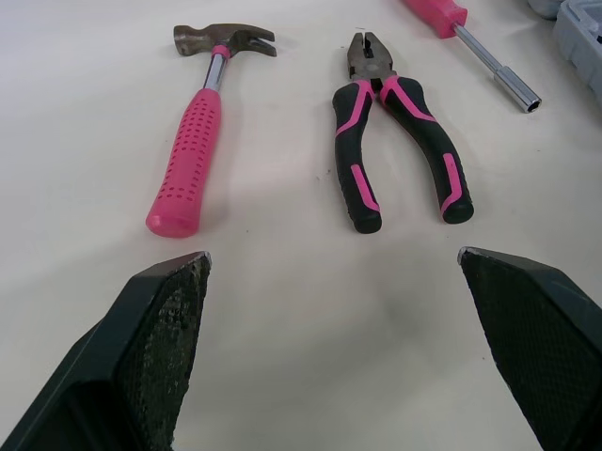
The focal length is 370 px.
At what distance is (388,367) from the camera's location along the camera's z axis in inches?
5.28

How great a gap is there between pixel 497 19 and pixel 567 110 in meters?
0.105

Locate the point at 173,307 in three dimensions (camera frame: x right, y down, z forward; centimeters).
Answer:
(-2.7, 1.7, 7.5)

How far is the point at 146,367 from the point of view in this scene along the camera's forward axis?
0.203 feet

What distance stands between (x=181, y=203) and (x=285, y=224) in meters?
0.048

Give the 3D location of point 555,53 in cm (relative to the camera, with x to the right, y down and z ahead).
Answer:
(16.2, -11.1, 24.0)

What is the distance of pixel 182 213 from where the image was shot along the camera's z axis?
16.6cm

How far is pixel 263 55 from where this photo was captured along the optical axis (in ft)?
0.840

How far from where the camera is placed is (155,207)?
6.61 inches

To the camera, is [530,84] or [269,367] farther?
[530,84]

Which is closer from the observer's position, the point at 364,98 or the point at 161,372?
the point at 161,372

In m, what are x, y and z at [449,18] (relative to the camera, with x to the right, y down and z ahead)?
(0.094, -0.135, 0.242)

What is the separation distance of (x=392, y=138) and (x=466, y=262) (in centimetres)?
11.7

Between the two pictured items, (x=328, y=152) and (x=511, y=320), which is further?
(x=328, y=152)

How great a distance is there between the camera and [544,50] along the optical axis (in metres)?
0.243

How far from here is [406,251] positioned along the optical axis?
164mm

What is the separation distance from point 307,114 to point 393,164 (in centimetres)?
6.3

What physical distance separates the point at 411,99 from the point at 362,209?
0.250 feet

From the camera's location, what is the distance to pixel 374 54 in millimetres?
225

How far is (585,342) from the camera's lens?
0.060 meters

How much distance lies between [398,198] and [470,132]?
0.211 ft

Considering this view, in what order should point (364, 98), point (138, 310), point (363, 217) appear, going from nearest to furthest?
point (138, 310) < point (363, 217) < point (364, 98)

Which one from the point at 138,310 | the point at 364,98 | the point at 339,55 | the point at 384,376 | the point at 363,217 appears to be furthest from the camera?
the point at 339,55
